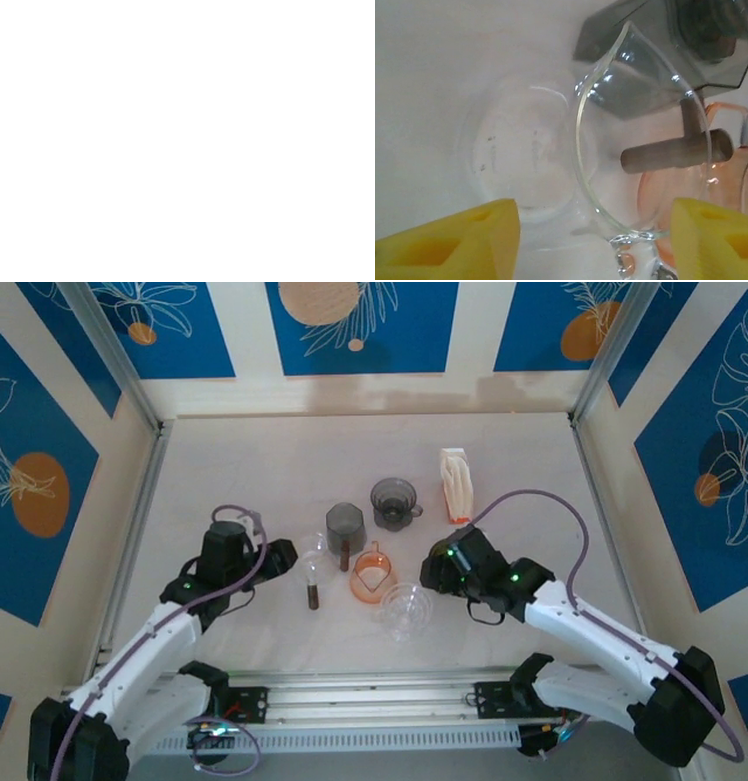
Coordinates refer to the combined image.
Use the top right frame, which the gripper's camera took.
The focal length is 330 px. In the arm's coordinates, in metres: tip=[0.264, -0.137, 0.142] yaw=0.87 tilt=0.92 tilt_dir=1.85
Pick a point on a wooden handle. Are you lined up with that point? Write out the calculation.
Wooden handle: at (665, 155)
Going straight down, the gripper lands at: (468, 200)
Offset right in the image: about 0.106 m
Offset up in the image: about 0.025 m
Image right, in the arm's axes = (cos(yaw), sin(yaw)) = (cos(0.87), sin(0.87)) = (0.645, 0.764)
Image up, in the arm's axes = (-sin(yaw), cos(yaw)) = (-0.764, 0.645)
Move = offset right * image right + offset up * image up = 0.106 * (0.645, 0.764) + 0.025 * (-0.764, 0.645) = (0.049, 0.097) m
Goal = tip + move = (0.264, -0.137) + (0.049, 0.097) = (0.313, -0.040) m
Length of the move = sqrt(0.049^2 + 0.097^2) = 0.109 m
Lined up (within 0.02 m)? 0.109 >= 0.02, so no
